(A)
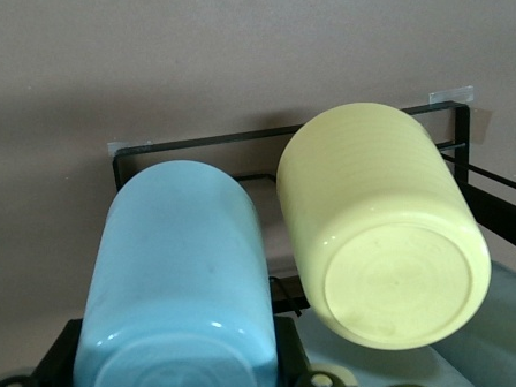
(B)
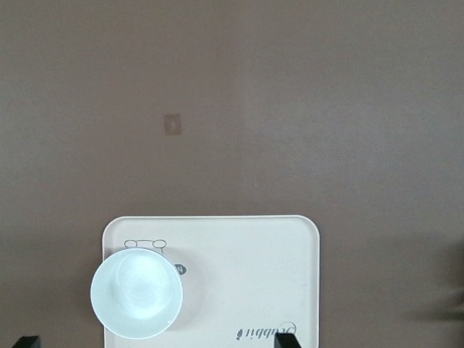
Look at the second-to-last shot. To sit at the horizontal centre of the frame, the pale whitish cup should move left.
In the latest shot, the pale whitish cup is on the left.
